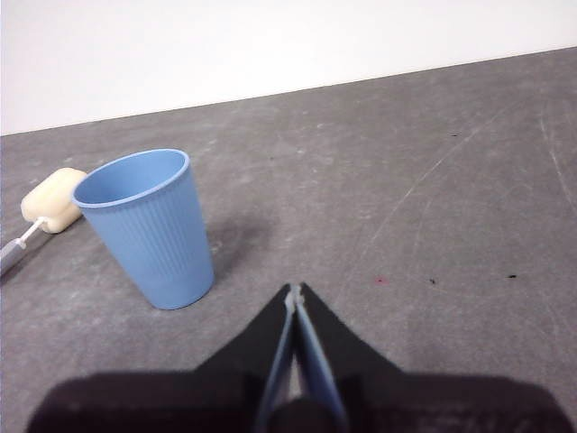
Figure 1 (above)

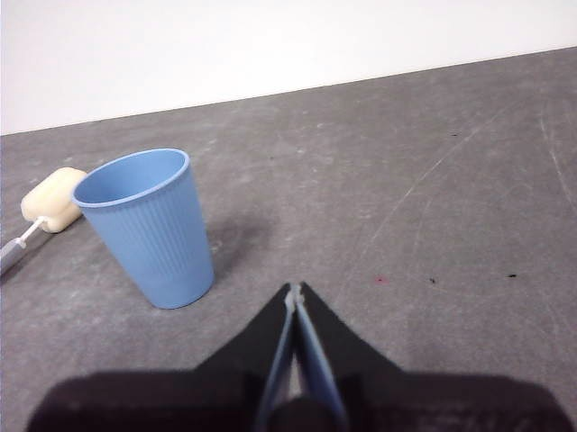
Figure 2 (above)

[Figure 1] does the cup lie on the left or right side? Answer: Left.
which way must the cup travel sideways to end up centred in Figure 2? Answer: Right.
